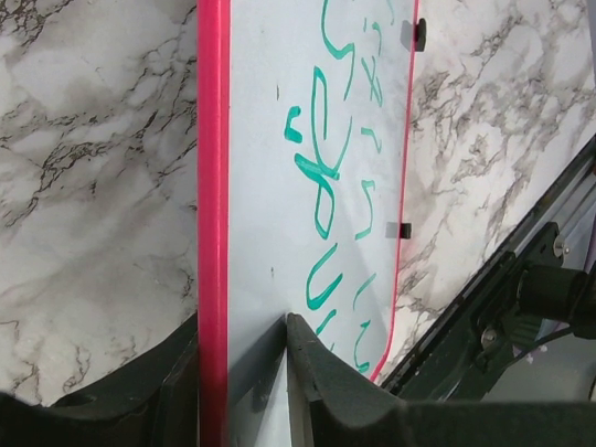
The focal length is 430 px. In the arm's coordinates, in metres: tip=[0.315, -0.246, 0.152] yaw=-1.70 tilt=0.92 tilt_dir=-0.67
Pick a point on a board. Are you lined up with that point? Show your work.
Board: pixel (305, 80)
Spot straight below the gripper: (247, 324)
Error right in the picture ≈ 0.018 m
Error up in the picture ≈ 0.082 m
Picture right, in the arm's axes = (cos(yaw), sin(yaw)) = (cos(-1.70), sin(-1.70)) = (-0.129, -0.992)
Picture up, in the arm's axes = (-sin(yaw), cos(yaw)) = (0.992, -0.129)
Move = error right × picture right + error up × picture up = 0.018 × (-0.129, -0.992) + 0.082 × (0.992, -0.129) = (0.079, -0.028) m
Target = tip + move = (0.315, -0.246) + (0.079, -0.028) = (0.394, -0.274) m
Length of the move = √(0.079² + (-0.028)²) = 0.084 m
Lined up (within 0.02 m)? 0.084 ≥ 0.02, so no
